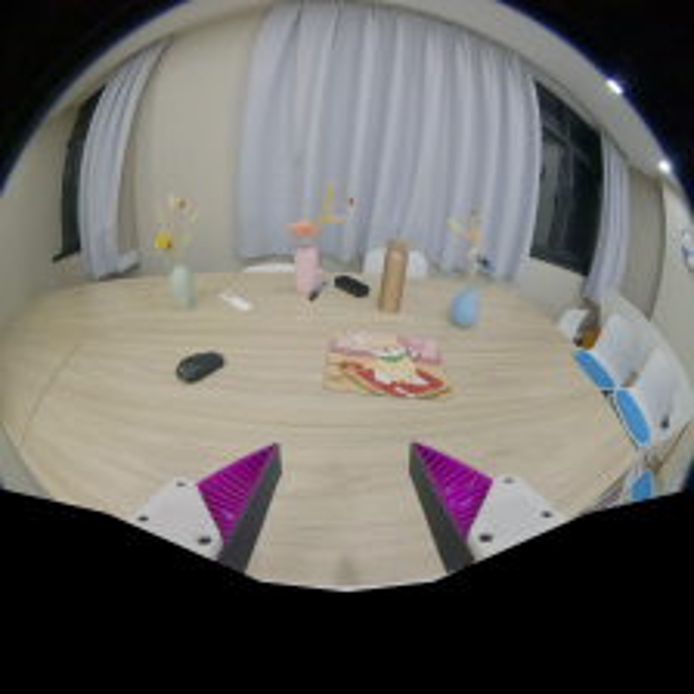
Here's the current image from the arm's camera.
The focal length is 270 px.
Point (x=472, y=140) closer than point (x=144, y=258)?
Yes
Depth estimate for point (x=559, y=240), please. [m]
1.35 m
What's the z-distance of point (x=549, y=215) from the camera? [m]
1.28 m
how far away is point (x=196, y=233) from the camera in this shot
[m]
1.19 m
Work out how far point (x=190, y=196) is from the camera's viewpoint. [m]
1.06 m
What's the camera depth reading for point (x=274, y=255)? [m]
1.35 m
